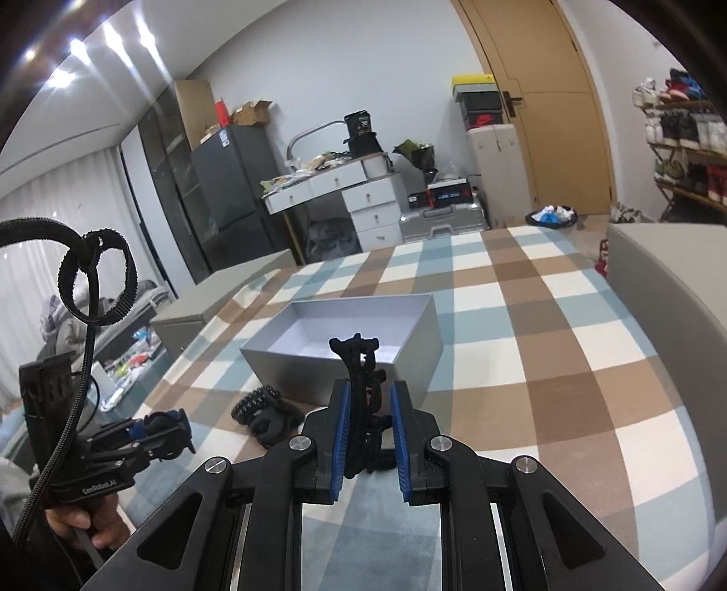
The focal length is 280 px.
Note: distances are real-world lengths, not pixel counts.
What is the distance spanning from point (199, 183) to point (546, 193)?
288.1cm

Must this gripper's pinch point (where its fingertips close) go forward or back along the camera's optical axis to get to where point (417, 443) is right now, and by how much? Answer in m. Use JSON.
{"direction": "back", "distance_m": 0.054}

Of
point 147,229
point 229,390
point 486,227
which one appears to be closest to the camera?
point 229,390

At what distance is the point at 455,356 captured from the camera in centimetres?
26.2

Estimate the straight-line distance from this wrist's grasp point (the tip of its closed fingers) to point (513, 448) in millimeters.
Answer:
115

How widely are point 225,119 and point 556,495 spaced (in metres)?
2.776

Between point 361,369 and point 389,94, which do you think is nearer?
point 361,369

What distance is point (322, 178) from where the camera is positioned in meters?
1.667

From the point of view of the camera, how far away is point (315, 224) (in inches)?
84.72

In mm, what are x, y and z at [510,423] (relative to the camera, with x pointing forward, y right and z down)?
(178, 102, 79)

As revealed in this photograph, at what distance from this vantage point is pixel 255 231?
1.993 meters

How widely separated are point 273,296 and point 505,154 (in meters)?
1.453

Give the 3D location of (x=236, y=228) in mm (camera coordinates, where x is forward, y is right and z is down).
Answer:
(2017, -1100, -714)

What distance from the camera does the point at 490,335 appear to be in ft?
0.889

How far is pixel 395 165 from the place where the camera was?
188.0 centimetres

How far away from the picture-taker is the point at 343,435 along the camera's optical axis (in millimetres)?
85

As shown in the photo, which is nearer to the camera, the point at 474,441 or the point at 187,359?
the point at 474,441

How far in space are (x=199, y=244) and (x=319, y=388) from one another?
2.738m

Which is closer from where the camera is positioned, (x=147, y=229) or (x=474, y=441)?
(x=474, y=441)

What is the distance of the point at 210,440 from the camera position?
25.0 centimetres

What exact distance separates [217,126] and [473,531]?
2.726 metres

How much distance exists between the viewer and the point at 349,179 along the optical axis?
1.624 meters

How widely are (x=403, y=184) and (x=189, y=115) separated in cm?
201.2

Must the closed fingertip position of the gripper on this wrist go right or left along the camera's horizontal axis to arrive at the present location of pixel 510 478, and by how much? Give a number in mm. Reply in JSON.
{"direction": "right", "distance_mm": 37}

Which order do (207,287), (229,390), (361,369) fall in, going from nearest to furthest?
(361,369)
(229,390)
(207,287)

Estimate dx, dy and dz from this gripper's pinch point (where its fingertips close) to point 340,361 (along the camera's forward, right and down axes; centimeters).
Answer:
(7.7, -2.4, -0.3)

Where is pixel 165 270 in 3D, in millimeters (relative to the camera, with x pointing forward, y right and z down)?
(2569, -2377, -529)
